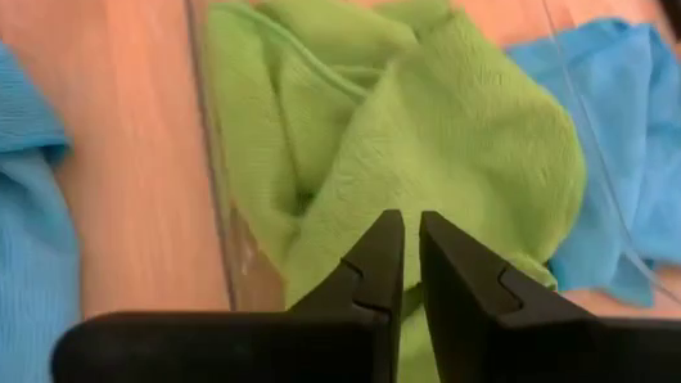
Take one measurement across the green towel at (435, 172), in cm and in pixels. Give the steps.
Real size ≈ 15.0 cm
Edge pixels: (239, 205), (580, 148)
Size in pixels = √((580 - 239)² + (205 - 148)²) = 346 px
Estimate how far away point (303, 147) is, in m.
0.168
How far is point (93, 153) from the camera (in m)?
0.200
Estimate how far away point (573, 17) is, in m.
0.334
